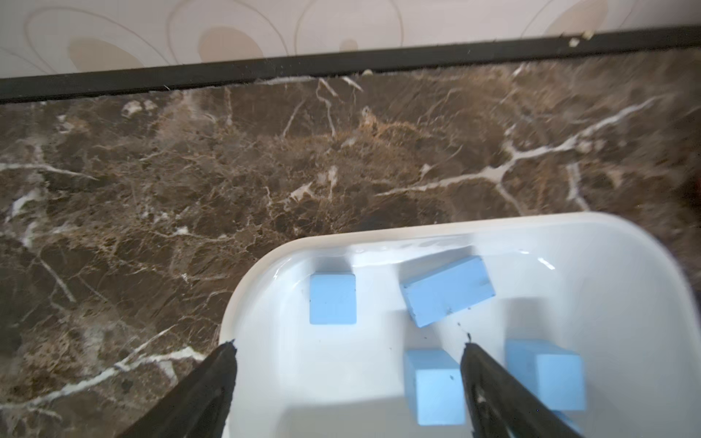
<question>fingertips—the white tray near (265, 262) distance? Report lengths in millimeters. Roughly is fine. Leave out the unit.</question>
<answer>61</answer>
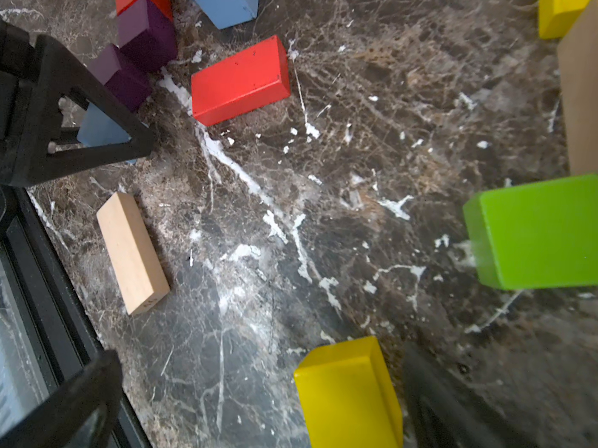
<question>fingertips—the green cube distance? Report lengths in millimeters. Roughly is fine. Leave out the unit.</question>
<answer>96</answer>
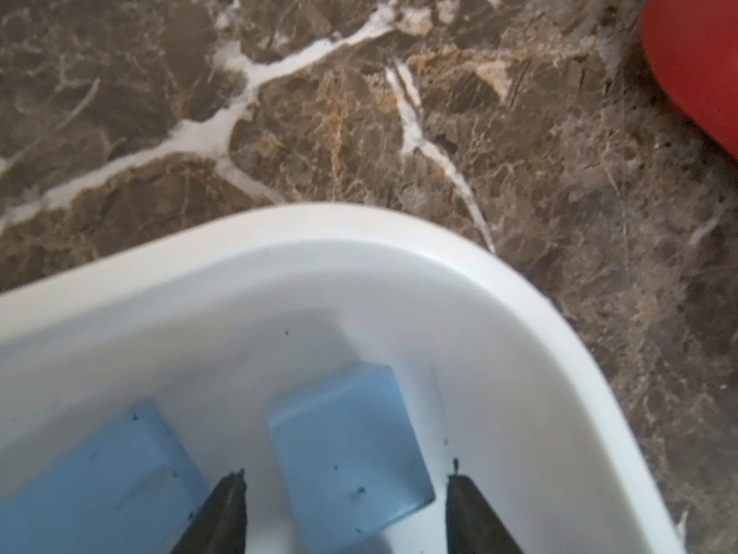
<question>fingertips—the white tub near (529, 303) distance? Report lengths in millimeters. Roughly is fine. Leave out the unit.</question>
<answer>60</answer>
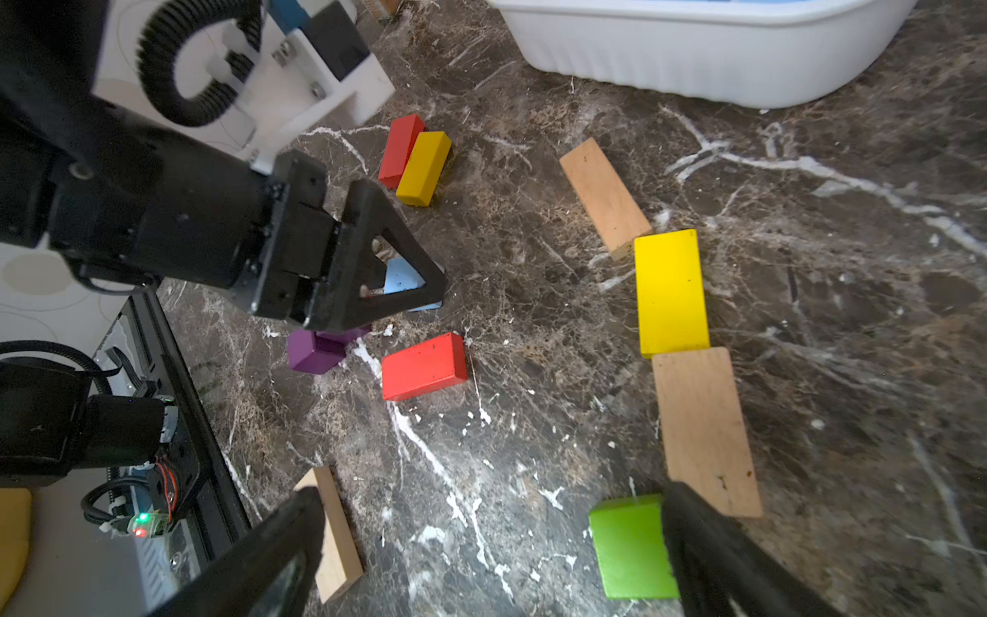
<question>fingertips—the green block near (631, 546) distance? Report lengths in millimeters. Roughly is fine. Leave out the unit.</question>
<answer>82</answer>
